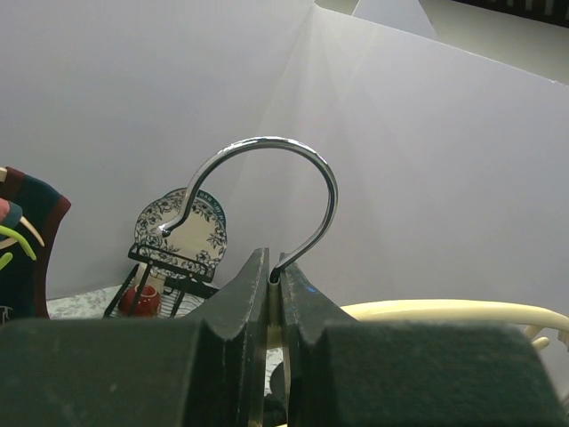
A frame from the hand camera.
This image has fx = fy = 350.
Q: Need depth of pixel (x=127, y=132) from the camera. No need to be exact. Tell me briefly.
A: It's about 844mm away.
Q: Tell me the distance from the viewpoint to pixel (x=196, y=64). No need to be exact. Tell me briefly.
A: The depth is 877mm.
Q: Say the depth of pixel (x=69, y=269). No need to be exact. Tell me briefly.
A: It's 926mm away.
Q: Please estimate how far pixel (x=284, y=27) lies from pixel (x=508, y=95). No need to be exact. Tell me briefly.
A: I get 615mm.
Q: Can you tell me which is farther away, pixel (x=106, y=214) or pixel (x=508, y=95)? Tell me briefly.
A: My answer is pixel (x=106, y=214).
